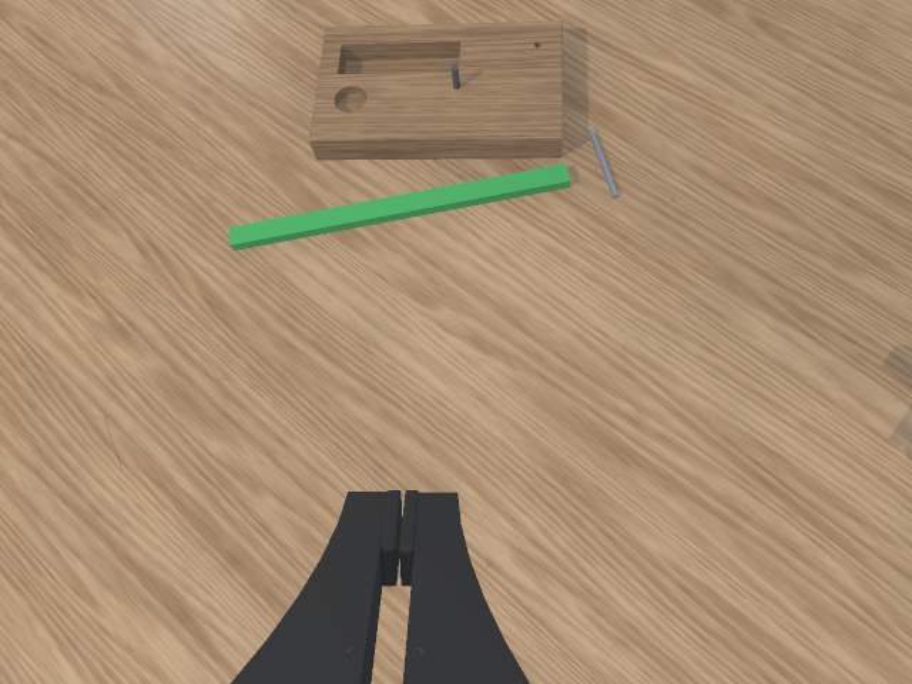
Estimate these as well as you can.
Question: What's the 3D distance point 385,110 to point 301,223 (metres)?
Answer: 0.080 m

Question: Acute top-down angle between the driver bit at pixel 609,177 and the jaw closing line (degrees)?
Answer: 76°

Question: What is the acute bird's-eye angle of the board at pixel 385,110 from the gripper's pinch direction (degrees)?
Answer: 2°

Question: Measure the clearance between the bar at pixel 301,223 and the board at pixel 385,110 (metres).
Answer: 0.008 m

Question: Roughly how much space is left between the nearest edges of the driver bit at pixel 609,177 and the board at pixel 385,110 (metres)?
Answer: 0.015 m

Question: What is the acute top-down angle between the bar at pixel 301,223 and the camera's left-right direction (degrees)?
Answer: 9°

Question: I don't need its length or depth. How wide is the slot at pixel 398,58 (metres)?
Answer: 0.022 m

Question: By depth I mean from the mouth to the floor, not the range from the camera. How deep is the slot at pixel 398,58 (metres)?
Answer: 0.013 m

